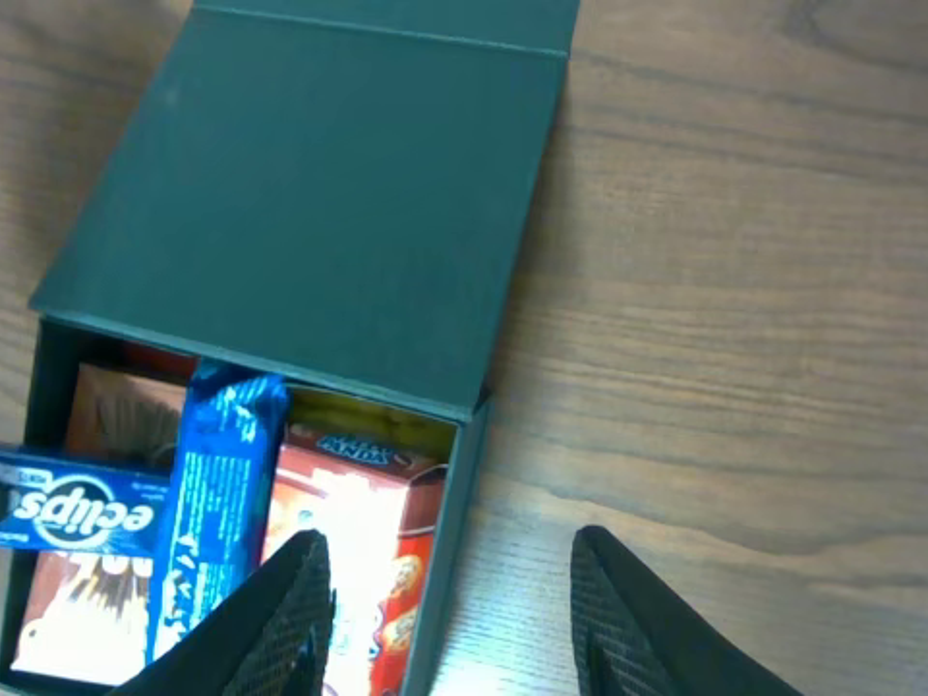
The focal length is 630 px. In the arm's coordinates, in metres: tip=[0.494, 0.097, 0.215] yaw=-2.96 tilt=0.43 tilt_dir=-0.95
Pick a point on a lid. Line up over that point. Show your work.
Lid: pixel (290, 248)
Going straight down, the gripper lands at: (529, 397)
Error right in the image: about -0.099 m
Error up in the image: about 0.069 m
Image right, in the arm's axes = (cos(yaw), sin(yaw)) = (cos(-2.96), sin(-2.96)) = (-0.984, -0.181)
Image up, in the arm's axes = (-sin(yaw), cos(yaw)) = (0.181, -0.984)
Move = error right * image right + error up * image up = -0.099 * (-0.984, -0.181) + 0.069 * (0.181, -0.984) = (0.110, -0.050) m
Target = tip + move = (0.494, 0.097) + (0.110, -0.050) = (0.604, 0.047) m
Length of the move = sqrt(0.110^2 + (-0.050)^2) = 0.121 m
Lined up before the move (within 0.02 m)? 0.121 >= 0.02, so no
